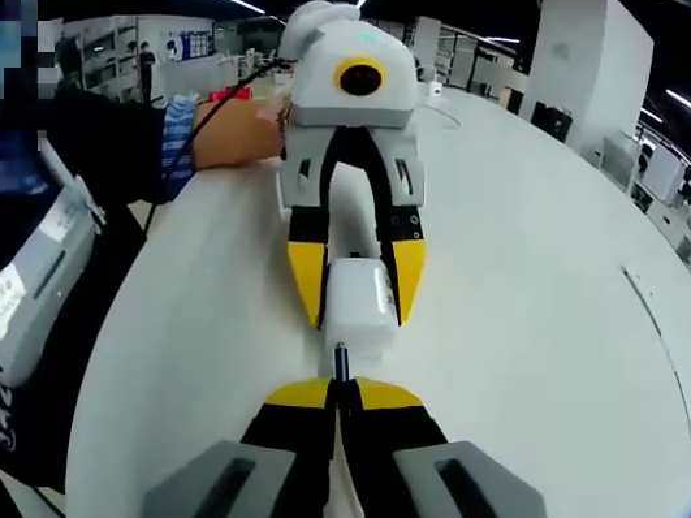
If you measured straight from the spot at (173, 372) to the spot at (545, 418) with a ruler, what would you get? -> Just about 23.6 centimeters.
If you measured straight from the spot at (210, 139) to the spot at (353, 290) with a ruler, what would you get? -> Just about 27.3 centimeters.
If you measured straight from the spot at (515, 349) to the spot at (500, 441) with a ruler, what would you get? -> Just about 7.0 centimeters.
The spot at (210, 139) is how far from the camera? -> It's 28.4 centimeters away.
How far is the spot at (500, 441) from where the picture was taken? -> Estimated at 11.4 centimeters.
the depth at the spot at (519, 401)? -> Roughly 13.2 centimeters from the viewpoint.
